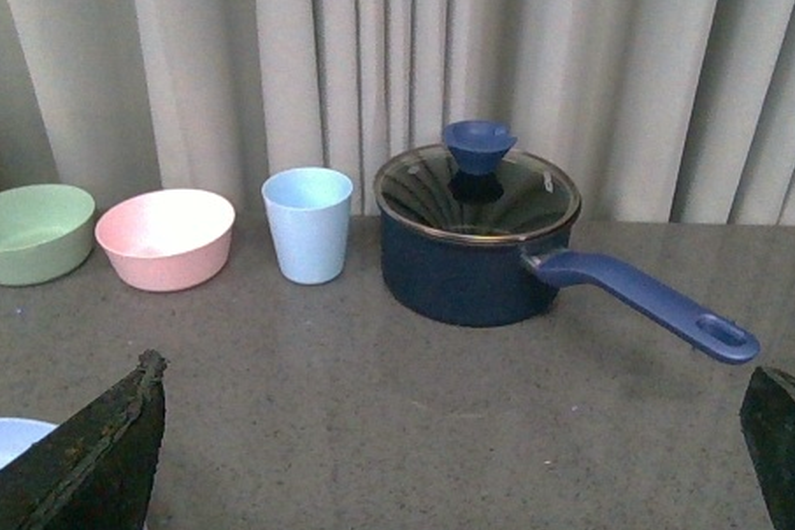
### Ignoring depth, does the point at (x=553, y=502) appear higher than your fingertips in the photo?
No.

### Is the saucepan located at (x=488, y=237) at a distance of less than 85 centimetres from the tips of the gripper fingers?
Yes.

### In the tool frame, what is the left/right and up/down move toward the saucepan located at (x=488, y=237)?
6.2 centimetres to the right / 18.9 centimetres down.

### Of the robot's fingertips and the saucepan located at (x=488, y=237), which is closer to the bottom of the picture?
The robot's fingertips.

